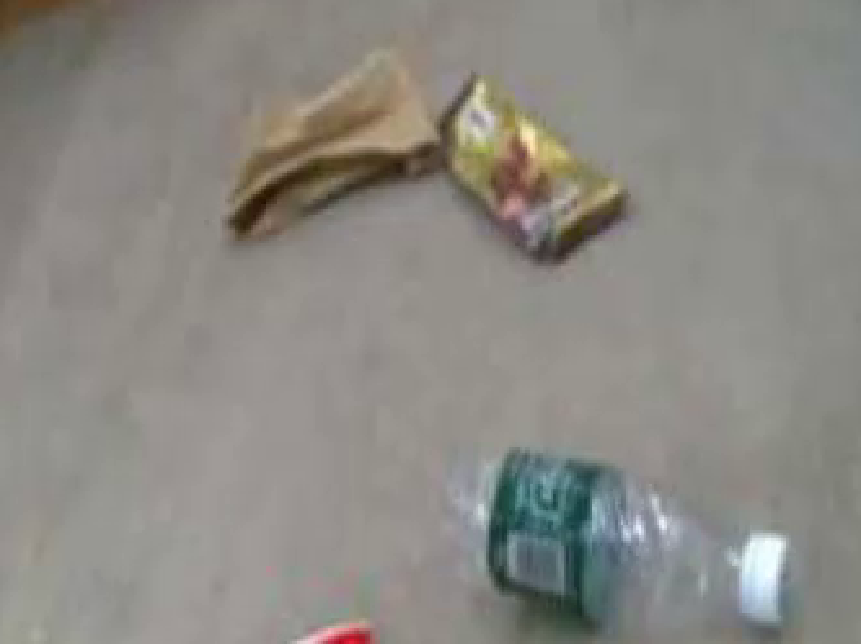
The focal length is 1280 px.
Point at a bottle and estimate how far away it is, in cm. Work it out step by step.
Pixel: (614, 539)
Edges: (454, 490), (787, 617)
Span in pixels = sqrt((787 - 454)**2 + (617 - 490)**2) = 356 px
Physical span ~ 17.6 cm
Depth = focal length * physical span / span in pixels = 1280 * 17.6 / 356 = 63.3 cm
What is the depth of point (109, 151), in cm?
132.6
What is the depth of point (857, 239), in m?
0.799
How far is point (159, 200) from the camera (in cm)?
120.0
